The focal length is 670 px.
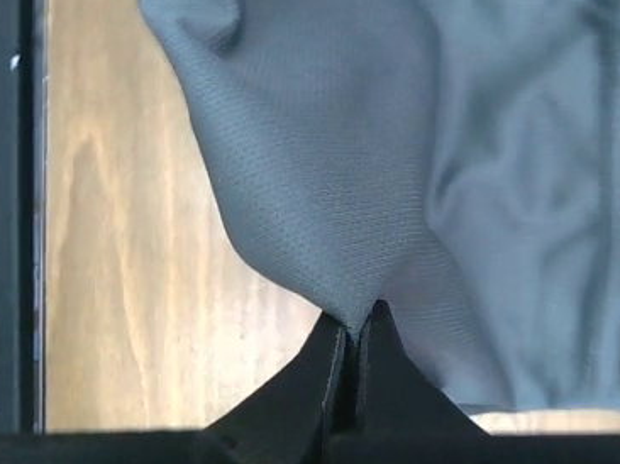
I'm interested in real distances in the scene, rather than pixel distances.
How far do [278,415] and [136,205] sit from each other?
19.3 cm

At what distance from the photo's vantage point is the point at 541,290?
24.5 cm

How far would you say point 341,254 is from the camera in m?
0.15

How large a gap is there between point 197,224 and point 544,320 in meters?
0.14

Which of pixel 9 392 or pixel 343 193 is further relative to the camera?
pixel 9 392

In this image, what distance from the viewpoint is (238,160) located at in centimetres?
15.4

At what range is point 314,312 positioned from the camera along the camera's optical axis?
26.3 cm

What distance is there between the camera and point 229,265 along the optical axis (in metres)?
0.26

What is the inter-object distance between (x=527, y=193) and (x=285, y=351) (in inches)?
4.43

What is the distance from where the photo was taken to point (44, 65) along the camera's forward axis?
261mm

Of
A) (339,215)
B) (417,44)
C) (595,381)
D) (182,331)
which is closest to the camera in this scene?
(339,215)

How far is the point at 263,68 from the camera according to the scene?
0.523ft

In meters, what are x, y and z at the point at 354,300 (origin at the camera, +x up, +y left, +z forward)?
(-0.015, -0.010, 0.145)

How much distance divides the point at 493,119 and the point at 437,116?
0.068ft

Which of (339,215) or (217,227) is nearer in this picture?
(339,215)

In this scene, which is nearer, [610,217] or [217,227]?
[610,217]

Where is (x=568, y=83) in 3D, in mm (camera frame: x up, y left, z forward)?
(53, -92, 229)

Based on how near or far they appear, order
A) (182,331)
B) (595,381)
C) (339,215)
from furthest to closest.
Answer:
1. (182,331)
2. (595,381)
3. (339,215)

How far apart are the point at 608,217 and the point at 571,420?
83mm

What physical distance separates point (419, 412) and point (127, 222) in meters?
0.20

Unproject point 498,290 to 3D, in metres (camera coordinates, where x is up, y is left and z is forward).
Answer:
(-0.022, -0.071, 0.244)

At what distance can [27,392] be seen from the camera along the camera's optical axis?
0.29 metres

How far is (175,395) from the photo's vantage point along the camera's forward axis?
280 millimetres
